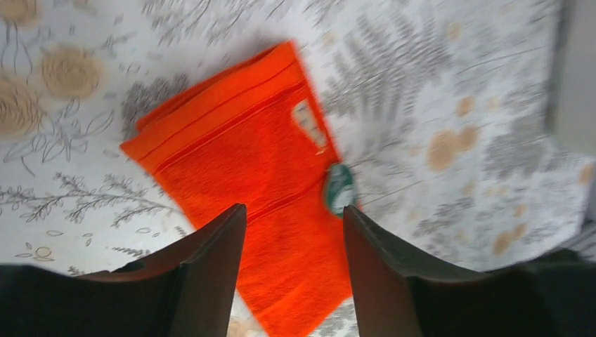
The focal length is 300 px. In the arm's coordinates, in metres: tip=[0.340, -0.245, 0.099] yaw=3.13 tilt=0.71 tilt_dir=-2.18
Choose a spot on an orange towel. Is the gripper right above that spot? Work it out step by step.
Orange towel: pixel (232, 145)
Going straight down, the gripper lands at: (242, 165)
Error right in the image ≈ -0.006 m
Error up in the image ≈ 0.016 m
Image right, in the arm's axes = (cos(yaw), sin(yaw)) = (cos(3.13), sin(3.13)) = (-1.000, 0.012)
Image up, in the arm's axes = (-sin(yaw), cos(yaw)) = (-0.012, -1.000)
Move = error right * image right + error up * image up = -0.006 * (-1.000, 0.012) + 0.016 * (-0.012, -1.000) = (0.006, -0.016) m
Goal = tip + move = (0.340, -0.245) + (0.006, -0.016) = (0.346, -0.261) m
Distance to move = sqrt(0.006^2 + (-0.016)^2) = 0.017 m
Lined up (within 0.02 m)? 0.017 < 0.02, so yes
